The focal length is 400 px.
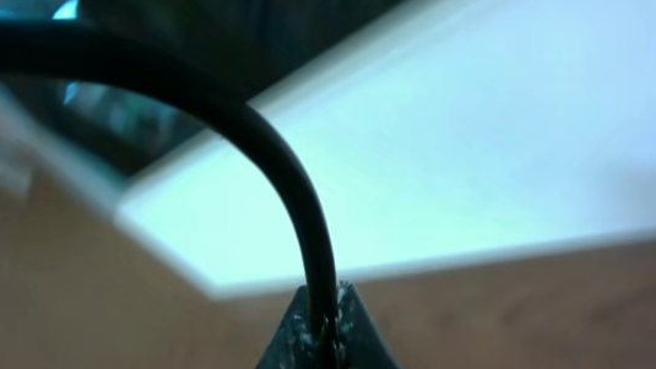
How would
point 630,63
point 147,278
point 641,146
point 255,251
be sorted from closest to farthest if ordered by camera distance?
point 630,63 → point 641,146 → point 255,251 → point 147,278

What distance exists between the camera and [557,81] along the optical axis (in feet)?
1.335

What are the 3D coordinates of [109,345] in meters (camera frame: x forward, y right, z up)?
(0.898, -0.502, -0.369)

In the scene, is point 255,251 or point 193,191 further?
point 255,251

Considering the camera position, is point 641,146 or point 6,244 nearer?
point 641,146

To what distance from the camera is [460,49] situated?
1.374 ft

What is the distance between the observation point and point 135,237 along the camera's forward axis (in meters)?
0.994

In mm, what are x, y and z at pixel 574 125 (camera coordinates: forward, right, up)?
(431, 264, 63)

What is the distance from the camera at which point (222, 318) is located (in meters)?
0.998

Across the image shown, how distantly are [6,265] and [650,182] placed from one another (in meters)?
1.094

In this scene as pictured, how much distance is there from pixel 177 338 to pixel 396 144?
0.816 metres

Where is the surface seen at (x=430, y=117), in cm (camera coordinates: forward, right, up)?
(48.2, 12.4, 8.1)

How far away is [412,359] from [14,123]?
0.947 metres

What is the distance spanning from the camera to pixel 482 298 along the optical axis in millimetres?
580

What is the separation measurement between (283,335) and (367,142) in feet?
1.570

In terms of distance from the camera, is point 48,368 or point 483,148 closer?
point 483,148

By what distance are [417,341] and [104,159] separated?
2.493 ft

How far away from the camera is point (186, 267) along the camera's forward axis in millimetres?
1026

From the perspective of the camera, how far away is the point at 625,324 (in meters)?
0.448

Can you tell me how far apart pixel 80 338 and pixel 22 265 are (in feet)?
0.661

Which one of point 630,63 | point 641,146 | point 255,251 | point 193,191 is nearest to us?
point 630,63

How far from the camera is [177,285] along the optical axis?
1041 mm

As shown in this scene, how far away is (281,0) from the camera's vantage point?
20.00 inches
